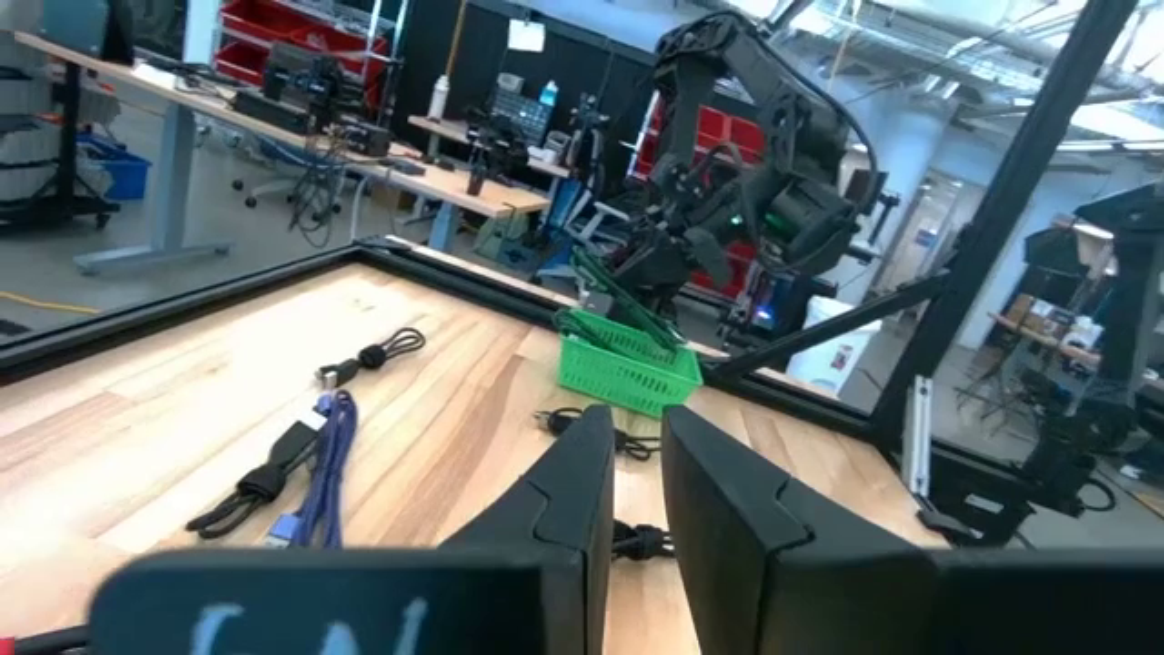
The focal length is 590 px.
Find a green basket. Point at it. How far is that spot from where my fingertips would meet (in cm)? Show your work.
Where the fingertips would meet: at (641, 435), depth ≈ 11.0 cm
Green basket: at (644, 382), depth ≈ 59.9 cm
Ahead = object depth - fingertip depth = 59.9 - 11.0 = 48.9 cm
Right of the fingertips ≈ 4.8 cm
Down from the fingertips ≈ 3.2 cm
Distance = √(ahead² + right² + down²) = √(48.9² + 4.8² + 3.2²) = 49.2 cm
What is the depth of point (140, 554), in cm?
27.8
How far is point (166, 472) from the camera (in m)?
0.329
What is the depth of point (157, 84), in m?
1.930
